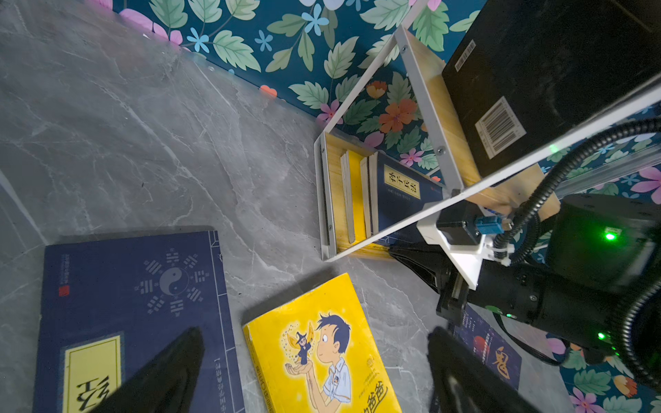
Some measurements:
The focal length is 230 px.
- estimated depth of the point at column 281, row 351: 24 cm
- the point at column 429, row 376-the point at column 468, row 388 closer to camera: the point at column 468, row 388
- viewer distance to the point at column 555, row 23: 16 cm
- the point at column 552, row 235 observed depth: 21 cm
